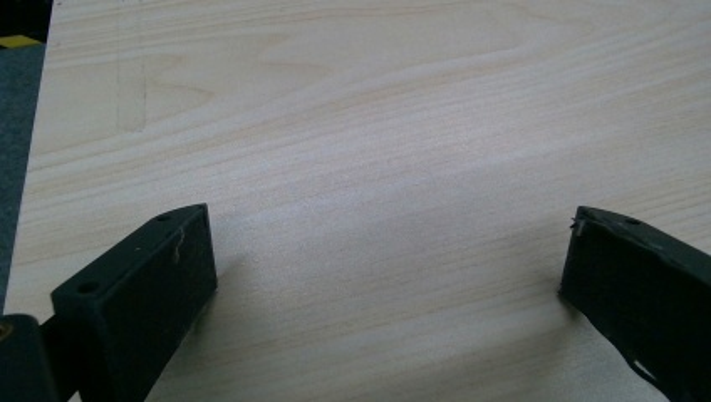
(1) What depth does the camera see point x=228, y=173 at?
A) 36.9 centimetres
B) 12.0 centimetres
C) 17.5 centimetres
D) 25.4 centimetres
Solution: B
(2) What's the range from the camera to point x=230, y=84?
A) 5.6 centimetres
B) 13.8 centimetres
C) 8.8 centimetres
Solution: B
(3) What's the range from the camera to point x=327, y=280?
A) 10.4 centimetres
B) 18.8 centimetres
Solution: A
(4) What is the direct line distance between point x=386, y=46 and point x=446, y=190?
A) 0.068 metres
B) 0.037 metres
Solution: A
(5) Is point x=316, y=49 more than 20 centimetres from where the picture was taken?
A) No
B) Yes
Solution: A
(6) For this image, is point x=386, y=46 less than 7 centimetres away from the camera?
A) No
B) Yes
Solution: A
